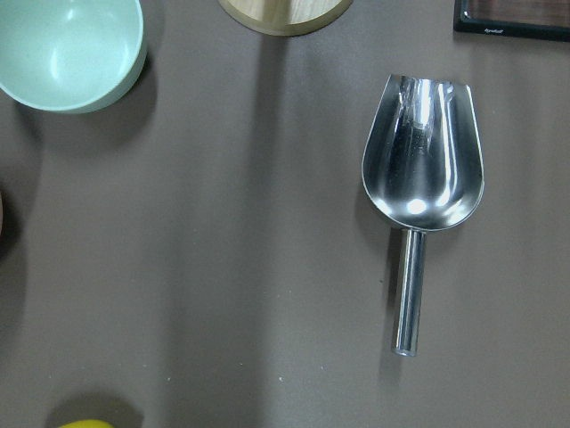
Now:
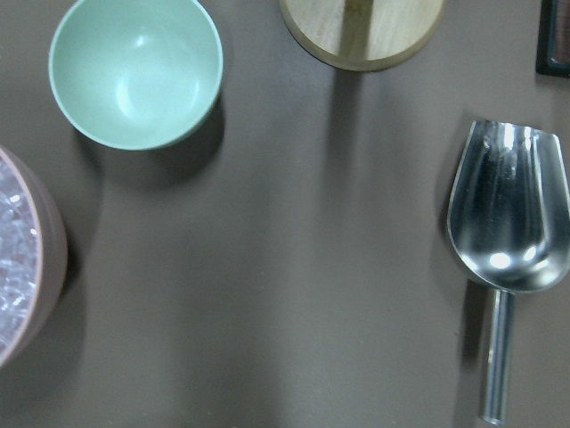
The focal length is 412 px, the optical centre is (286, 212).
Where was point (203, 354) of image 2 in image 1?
[139, 309]
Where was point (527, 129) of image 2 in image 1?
[441, 83]
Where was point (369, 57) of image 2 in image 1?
[291, 21]
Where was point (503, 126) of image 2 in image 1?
[420, 81]
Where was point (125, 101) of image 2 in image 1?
[61, 71]
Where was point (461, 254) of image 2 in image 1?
[376, 200]
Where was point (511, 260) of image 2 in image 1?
[426, 206]
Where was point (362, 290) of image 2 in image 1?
[291, 243]
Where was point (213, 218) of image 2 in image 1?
[147, 179]
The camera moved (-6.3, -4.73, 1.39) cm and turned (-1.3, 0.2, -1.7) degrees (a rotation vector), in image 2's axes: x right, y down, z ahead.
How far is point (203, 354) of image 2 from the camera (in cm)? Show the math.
Match in image 1: (139, 309)
Lens distortion: small
Without the rotation = (139, 309) rotated by (1.3, -0.2, 1.7) degrees = (135, 295)
Shift in x = 135 - 203 = -68 px
Pixels from centre = 135 - 286 = -151 px
Depth = (focal length * move right - pixels from centre * move ahead) / shift = (412 * (-6.3) - (-151) * 1.39) / (-68) = (-2595.6 - (-209.89)) / (-68) = -2385.71 / (-68) = 35.1 cm
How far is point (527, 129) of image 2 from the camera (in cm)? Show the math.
Match in image 1: (441, 83)
Lens distortion: small
Without the rotation = (441, 83) rotated by (1.3, -0.2, 1.7) degrees = (444, 78)
Shift in x = 444 - 527 = -83 px
Pixels from centre = 444 - 286 = 158 px
Depth = (focal length * move right - pixels from centre * move ahead) / shift = (412 * (-6.3) - 158 * 1.39) / (-83) = (-2595.6 - 219.62) / (-83) = -2815.22 / (-83) = 33.9 cm
